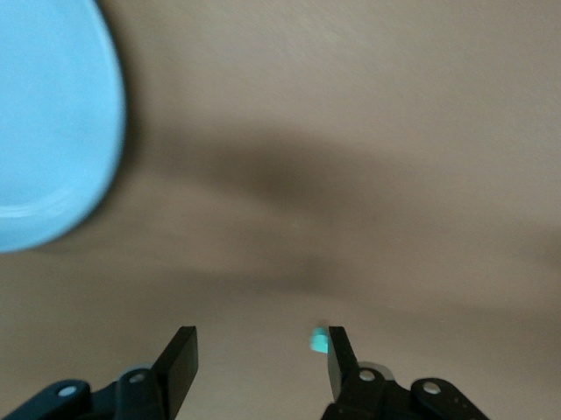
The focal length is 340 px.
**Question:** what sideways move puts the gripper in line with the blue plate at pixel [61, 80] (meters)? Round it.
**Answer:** 0.12 to the left

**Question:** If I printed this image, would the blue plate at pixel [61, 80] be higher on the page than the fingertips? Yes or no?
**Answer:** yes

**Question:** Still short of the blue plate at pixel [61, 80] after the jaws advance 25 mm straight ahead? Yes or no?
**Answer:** yes

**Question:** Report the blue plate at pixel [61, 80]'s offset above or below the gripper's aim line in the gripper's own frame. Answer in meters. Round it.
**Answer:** 0.14 up

